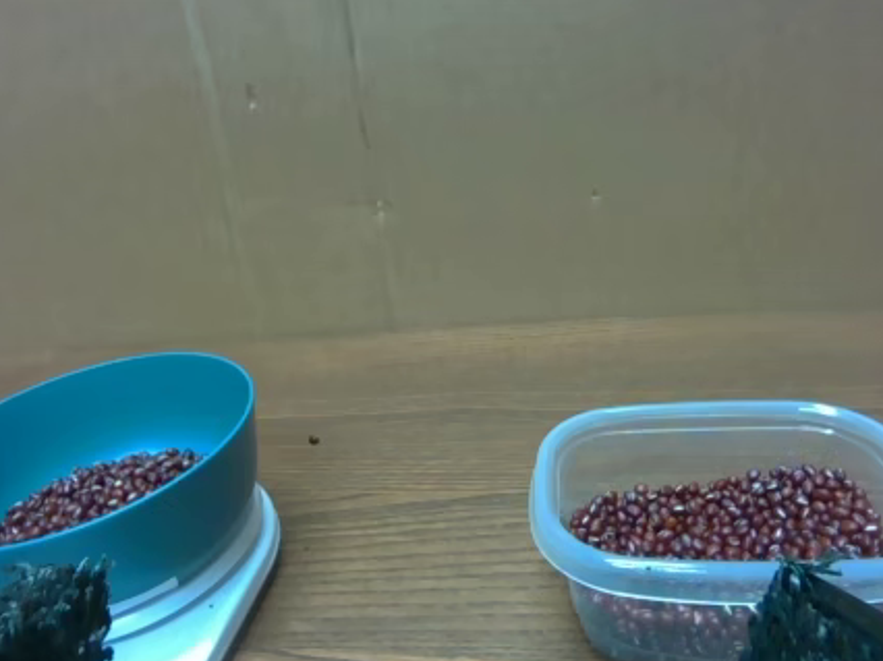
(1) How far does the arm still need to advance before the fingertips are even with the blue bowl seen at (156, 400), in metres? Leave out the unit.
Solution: 0.281
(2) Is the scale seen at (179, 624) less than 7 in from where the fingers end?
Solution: No.
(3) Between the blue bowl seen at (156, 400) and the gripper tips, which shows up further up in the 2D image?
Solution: The blue bowl seen at (156, 400).
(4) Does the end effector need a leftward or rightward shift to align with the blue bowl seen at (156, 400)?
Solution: left
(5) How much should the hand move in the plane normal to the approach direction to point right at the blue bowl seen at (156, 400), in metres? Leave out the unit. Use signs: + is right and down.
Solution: (-0.171, 0.122)
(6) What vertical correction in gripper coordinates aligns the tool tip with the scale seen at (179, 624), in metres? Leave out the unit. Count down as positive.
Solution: 0.174
